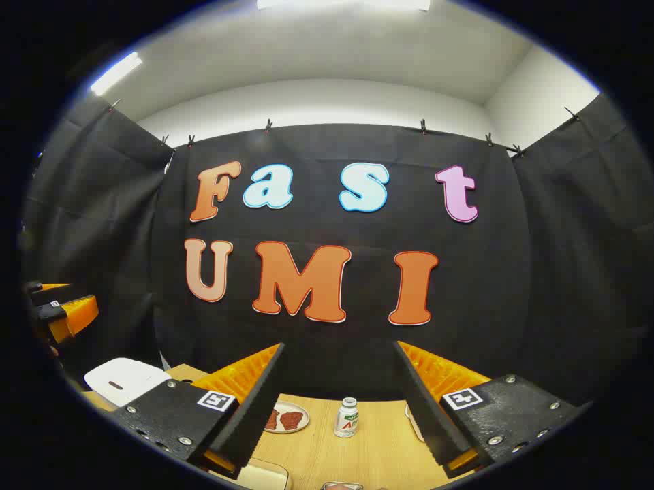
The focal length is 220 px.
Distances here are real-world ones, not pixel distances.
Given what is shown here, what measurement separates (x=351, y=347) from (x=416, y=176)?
818mm

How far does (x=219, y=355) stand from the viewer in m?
0.808

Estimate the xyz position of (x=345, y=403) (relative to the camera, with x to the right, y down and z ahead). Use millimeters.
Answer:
(39, 462, 420)

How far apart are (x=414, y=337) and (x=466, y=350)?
0.255 m

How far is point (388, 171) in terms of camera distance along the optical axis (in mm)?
840

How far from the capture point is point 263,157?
93.7cm

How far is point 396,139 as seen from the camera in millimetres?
871

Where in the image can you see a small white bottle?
(347, 417)

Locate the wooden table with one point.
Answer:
(371, 456)

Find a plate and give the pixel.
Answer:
(287,416)

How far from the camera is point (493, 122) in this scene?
97.6cm

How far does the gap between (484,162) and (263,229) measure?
3.594 ft

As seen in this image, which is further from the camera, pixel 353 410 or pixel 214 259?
pixel 214 259

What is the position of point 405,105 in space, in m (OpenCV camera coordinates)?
(0.480, -1.009, 1.051)

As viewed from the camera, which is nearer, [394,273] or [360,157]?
[394,273]

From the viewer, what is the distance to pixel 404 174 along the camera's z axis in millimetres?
828

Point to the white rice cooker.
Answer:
[126, 380]

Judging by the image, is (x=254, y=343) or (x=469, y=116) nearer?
(x=254, y=343)

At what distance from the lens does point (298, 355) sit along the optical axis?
0.756 metres

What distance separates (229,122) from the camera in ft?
3.618

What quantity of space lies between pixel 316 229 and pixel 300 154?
0.415 metres
